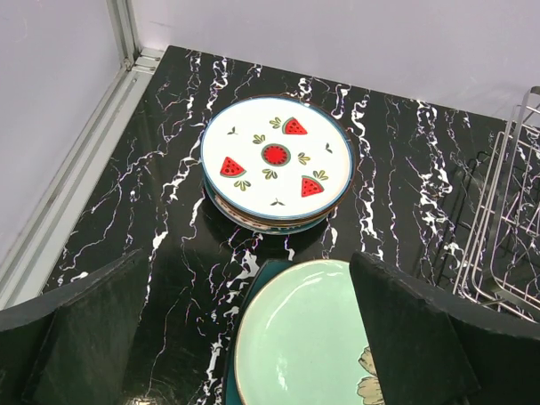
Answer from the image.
the brown flower at (370, 390) along-axis offset from the fingertips (metres) ... 0.01
the dark teal plate at (231, 400) sideways correction (metres; positive means right) ... -0.02
fingertip-to-brown flower at (370, 390) lateral offset (metres; positive means right) ... 0.12
